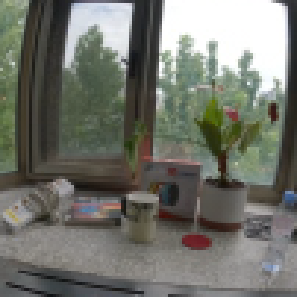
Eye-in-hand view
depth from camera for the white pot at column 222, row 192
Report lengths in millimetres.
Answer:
802 mm
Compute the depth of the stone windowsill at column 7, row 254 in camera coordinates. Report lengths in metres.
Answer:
0.592 m
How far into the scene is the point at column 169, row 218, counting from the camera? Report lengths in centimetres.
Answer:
90.6 cm
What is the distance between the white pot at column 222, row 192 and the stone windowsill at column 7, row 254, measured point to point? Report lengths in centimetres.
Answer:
68.3 cm
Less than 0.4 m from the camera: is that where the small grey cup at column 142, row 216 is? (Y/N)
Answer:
N
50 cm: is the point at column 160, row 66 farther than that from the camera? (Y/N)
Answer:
Y
